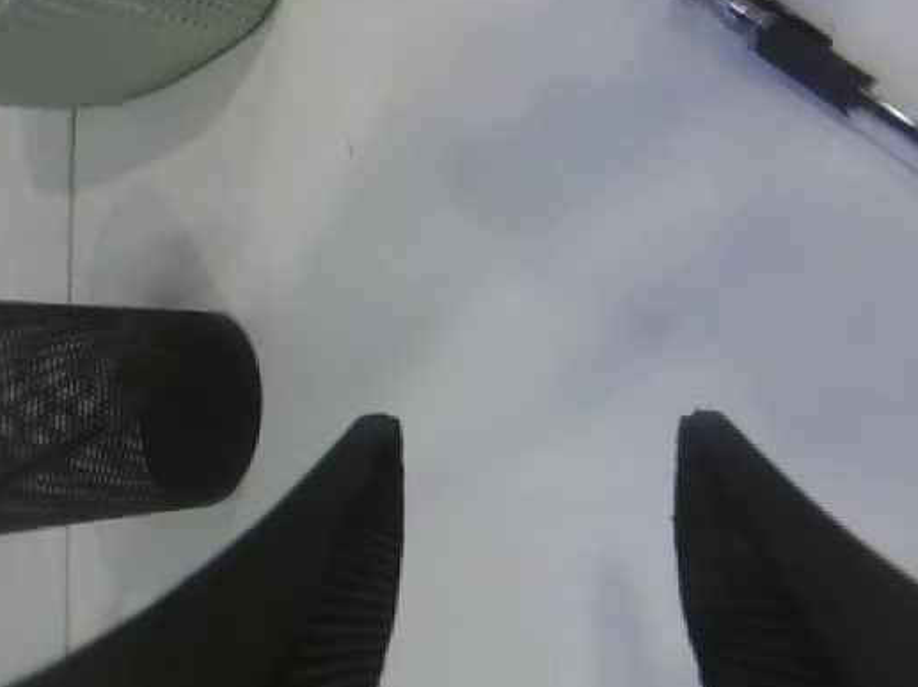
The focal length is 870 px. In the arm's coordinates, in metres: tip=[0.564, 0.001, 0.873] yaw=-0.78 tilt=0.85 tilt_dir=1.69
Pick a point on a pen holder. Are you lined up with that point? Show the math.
Pen holder: pixel (96, 414)
Going straight down, the gripper lands at: (847, 425)
Gap right in the image ≈ -0.226 m
Gap up in the image ≈ -0.007 m
Image right, in the arm's axes = (cos(yaw), sin(yaw)) = (cos(-0.78), sin(-0.78)) = (0.711, -0.703)
Image up, in the arm's axes = (-sin(yaw), cos(yaw)) = (0.703, 0.711)
Move = gap right × image right + gap up × image up = -0.226 × (0.711, -0.703) + (-0.007) × (0.703, 0.711) = (-0.166, 0.154) m
Target = tip + move = (0.564, 0.001) + (-0.166, 0.154) = (0.398, 0.155) m
Distance to move = √((-0.166)² + 0.154²) = 0.226 m
Lined up (within 0.02 m)? 0.226 ≥ 0.02, so no
